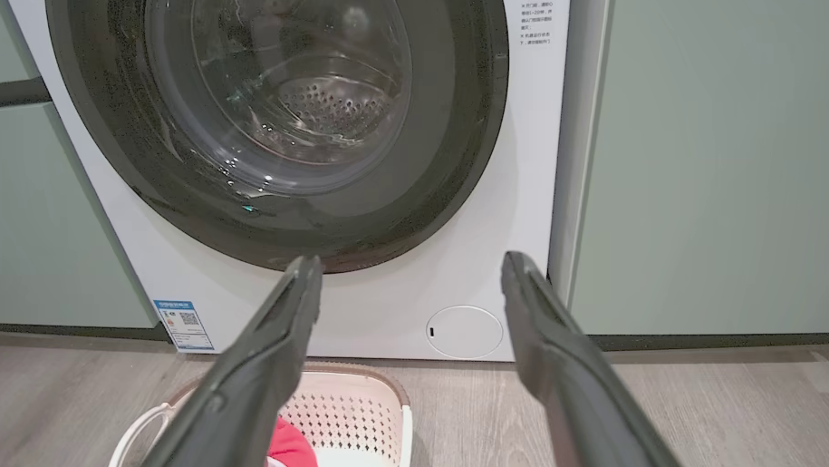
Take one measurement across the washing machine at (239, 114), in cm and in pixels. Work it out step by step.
Real size ≈ 59.7 cm
Endpoints: (60, 114), (559, 114)
Size in the image = 559 - 60 = 499 px
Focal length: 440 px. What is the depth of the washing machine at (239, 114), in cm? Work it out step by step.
Distance from the camera = focal length · real size / size in the image = 440 · 59.7 / 499 = 52.6 cm
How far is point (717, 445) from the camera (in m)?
0.559
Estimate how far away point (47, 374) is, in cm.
78.4
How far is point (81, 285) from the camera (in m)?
0.695
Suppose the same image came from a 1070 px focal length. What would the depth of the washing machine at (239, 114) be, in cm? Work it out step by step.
Distance from the camera = focal length · real size / size in the image = 1070 · 59.7 / 499 = 128.0 cm
